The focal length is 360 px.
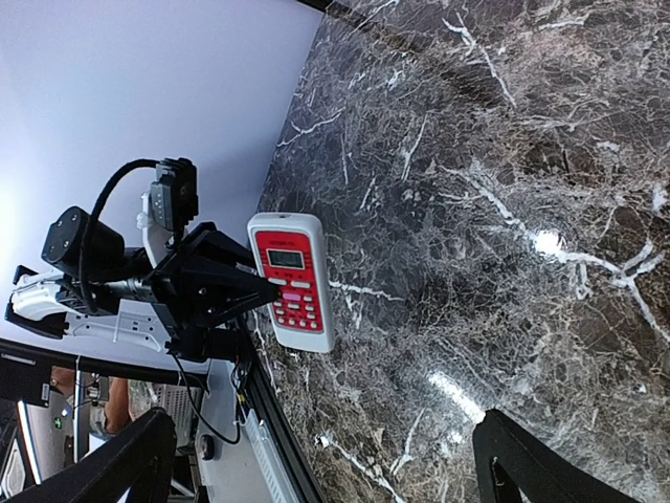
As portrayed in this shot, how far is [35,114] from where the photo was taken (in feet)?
1.833

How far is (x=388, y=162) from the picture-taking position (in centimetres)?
36.7

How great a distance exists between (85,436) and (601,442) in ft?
4.121

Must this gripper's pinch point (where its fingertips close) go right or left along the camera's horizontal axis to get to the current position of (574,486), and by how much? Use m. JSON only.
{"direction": "right", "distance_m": 0.051}

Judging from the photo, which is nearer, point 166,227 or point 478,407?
point 478,407

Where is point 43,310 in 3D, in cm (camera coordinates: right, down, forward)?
(-39.4, 8.1, 39.2)

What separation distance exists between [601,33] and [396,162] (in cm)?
23.3

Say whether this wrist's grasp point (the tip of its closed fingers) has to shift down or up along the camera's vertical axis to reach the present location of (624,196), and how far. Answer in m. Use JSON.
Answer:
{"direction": "up", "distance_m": 0.084}

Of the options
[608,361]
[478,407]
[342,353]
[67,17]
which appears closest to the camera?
[608,361]

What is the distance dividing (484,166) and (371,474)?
28.6 cm

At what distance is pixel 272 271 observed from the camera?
0.268 meters

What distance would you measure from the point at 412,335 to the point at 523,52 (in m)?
0.251

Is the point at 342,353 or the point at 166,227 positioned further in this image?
the point at 342,353

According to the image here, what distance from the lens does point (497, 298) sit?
0.730ft

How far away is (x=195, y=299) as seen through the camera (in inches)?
11.17

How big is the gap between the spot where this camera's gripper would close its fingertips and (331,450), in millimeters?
305

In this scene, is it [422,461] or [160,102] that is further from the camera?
[160,102]

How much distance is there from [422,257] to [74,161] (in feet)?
2.409

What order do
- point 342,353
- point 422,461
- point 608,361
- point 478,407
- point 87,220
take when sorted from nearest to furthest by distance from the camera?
point 608,361, point 478,407, point 422,461, point 87,220, point 342,353

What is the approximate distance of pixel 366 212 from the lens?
1.273 feet

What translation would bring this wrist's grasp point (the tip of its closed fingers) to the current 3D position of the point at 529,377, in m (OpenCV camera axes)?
(0.125, 0.025, 0.094)

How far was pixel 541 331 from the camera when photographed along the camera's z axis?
18.8 centimetres

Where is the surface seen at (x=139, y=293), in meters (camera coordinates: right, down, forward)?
(-0.174, 0.039, 0.306)

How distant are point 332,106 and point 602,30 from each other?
414mm

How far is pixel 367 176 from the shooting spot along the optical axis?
0.400 metres

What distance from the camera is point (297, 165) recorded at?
61.0cm

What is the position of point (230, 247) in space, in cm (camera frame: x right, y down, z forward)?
(-8.0, -0.4, 29.7)
